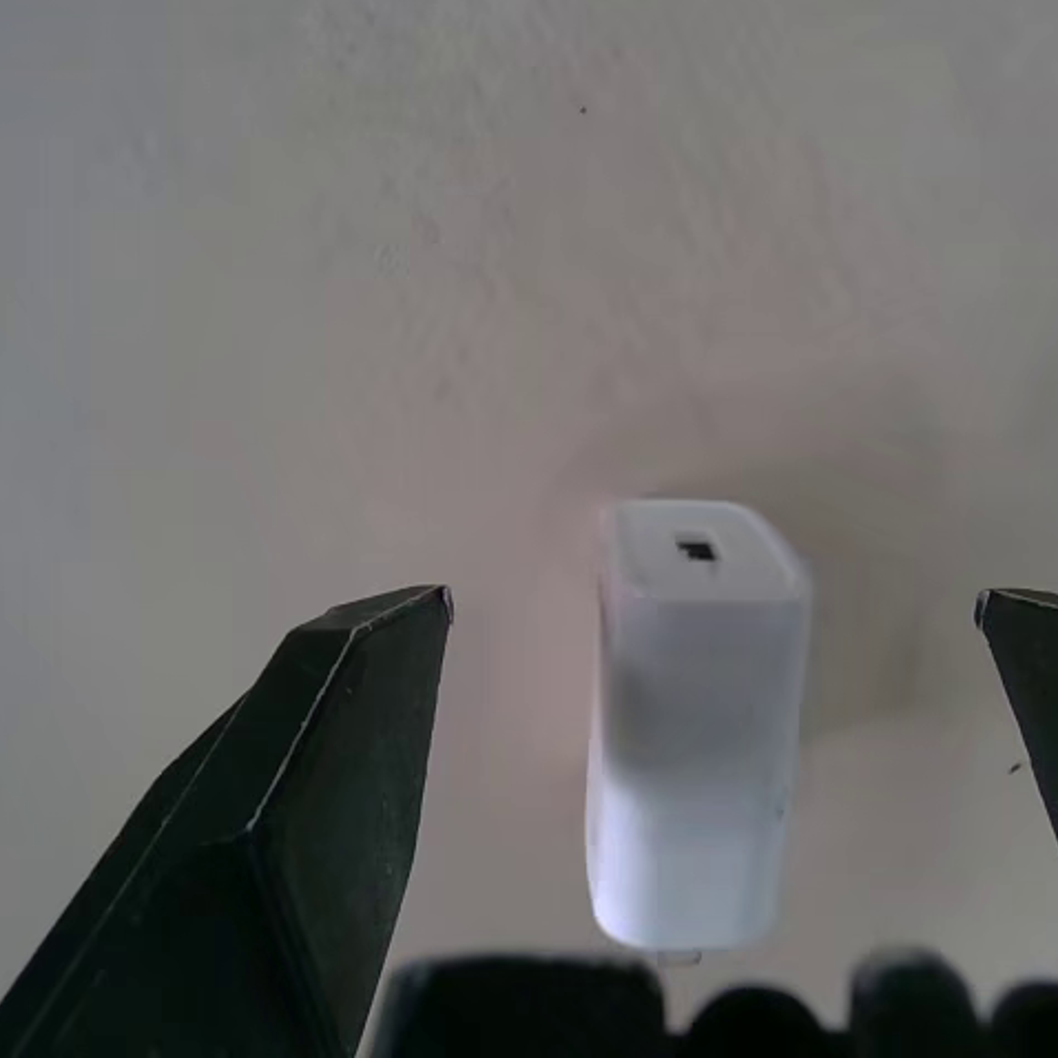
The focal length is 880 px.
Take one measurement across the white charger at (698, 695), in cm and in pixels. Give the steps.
Actual size ≈ 5.6 cm
Edges: (684, 950), (710, 501)
Size in pixels = √((710 - 684)² + (950 - 501)²) = 450 px
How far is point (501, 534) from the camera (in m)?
0.125
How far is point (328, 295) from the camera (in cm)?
11.3
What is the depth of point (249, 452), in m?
0.117
